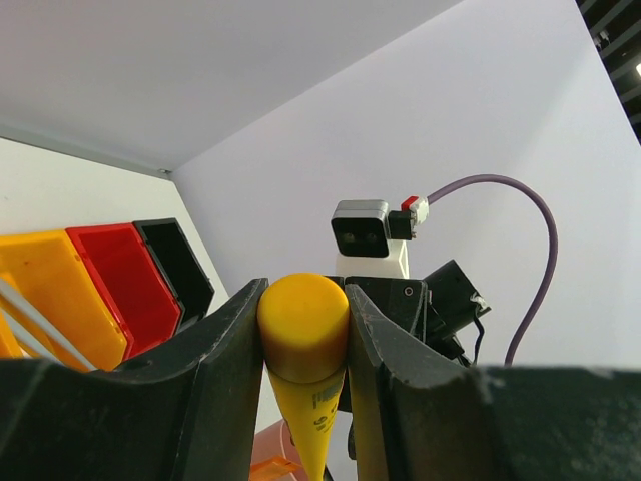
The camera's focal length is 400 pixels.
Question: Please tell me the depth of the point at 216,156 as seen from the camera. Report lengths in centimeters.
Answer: 93.4 cm.

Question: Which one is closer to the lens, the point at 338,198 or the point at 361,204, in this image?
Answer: The point at 361,204.

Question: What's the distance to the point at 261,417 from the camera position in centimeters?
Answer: 76.4 cm.

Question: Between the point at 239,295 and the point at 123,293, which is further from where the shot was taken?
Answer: The point at 123,293.

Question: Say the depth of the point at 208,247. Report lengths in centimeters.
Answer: 93.9 cm.

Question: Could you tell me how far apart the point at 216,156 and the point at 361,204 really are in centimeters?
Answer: 70.8 cm.

